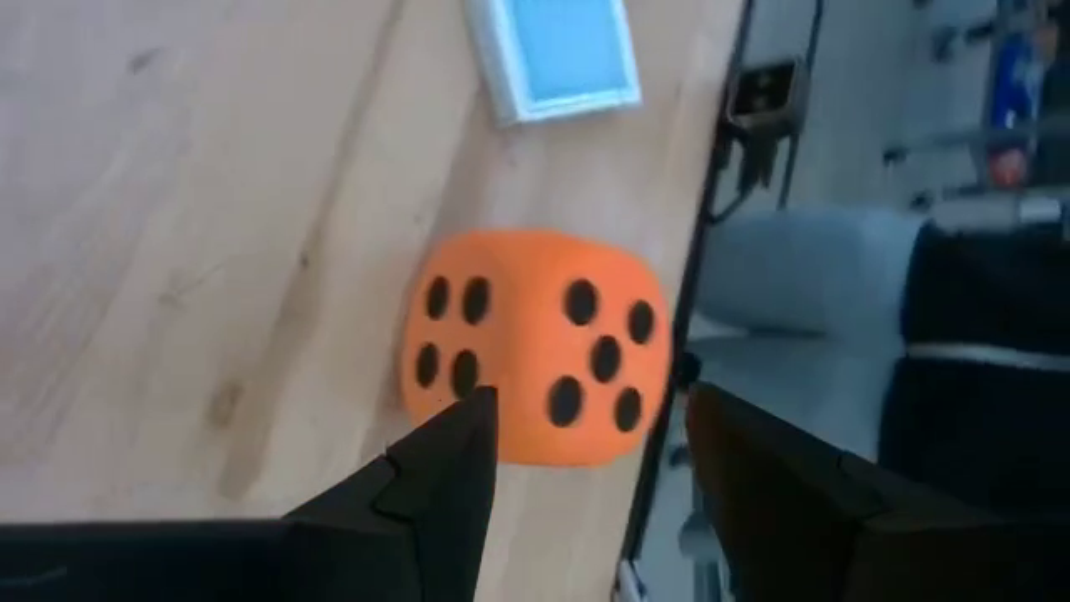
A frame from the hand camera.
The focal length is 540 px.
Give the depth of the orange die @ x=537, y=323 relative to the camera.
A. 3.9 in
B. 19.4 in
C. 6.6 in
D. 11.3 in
C
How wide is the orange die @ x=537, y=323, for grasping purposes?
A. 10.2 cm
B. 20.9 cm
A
